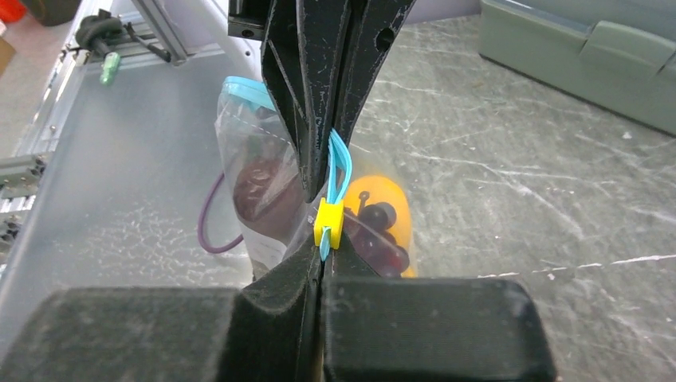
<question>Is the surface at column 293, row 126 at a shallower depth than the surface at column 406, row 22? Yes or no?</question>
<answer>yes</answer>
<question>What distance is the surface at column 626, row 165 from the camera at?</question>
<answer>48 centimeters</answer>
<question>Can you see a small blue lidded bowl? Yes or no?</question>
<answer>no</answer>
